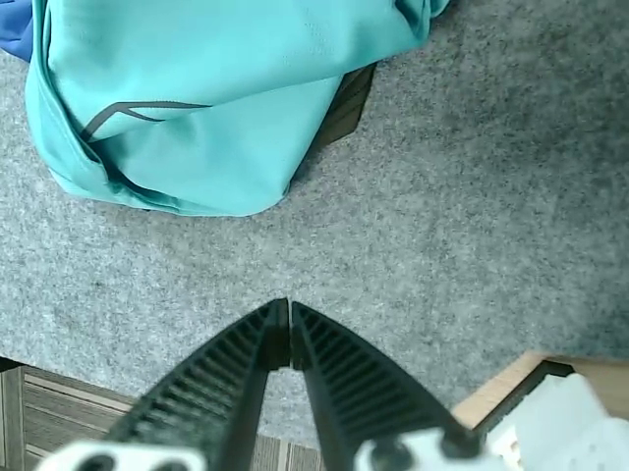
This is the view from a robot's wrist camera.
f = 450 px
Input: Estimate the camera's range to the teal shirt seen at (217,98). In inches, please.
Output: Around 7.6 inches
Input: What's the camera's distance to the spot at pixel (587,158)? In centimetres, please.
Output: Around 20.4 centimetres
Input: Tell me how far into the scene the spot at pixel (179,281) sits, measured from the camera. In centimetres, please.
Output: Around 28.1 centimetres
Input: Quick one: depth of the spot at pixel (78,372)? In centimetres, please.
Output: Around 31.8 centimetres
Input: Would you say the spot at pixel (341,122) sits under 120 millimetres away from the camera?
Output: No
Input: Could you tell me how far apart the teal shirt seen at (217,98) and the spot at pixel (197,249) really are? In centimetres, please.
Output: Around 11.1 centimetres
